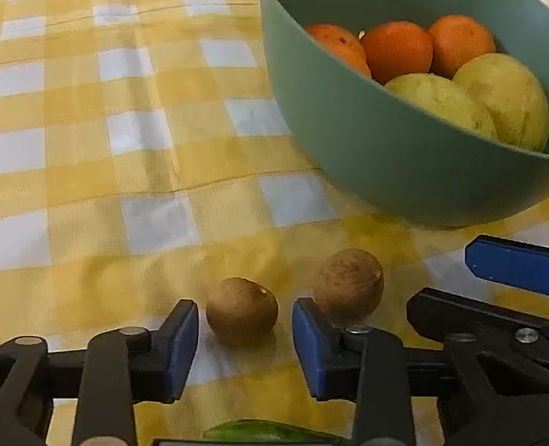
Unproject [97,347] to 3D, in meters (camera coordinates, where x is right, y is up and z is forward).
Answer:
(-0.038, -0.027, 0.096)

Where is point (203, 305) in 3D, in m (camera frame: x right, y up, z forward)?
(-0.026, -0.031, 0.176)

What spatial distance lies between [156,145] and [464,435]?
19.0cm

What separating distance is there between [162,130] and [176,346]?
135mm

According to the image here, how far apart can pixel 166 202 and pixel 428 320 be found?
116 mm

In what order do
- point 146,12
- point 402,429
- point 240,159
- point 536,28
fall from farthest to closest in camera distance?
point 146,12 → point 536,28 → point 240,159 → point 402,429

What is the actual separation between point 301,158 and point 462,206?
8.2 centimetres

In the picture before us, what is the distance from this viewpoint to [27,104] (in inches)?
8.59

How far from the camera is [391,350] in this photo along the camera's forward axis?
0.323ft

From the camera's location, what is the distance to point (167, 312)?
0.171m

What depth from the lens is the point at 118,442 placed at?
0.062 metres

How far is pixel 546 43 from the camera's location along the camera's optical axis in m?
0.243

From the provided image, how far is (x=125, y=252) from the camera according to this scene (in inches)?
7.15

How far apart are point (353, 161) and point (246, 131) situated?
0.069m

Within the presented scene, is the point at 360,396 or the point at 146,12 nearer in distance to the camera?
the point at 360,396

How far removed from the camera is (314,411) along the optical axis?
0.161m

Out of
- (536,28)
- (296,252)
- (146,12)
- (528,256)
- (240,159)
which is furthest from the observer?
(146,12)

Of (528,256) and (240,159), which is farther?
(240,159)

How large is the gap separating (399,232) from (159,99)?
137 mm

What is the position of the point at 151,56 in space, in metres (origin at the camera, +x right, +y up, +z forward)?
(-0.070, 0.095, 0.256)

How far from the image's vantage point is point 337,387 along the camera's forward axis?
105 millimetres

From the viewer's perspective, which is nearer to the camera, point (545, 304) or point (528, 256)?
point (528, 256)

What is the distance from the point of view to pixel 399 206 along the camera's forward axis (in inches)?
7.82
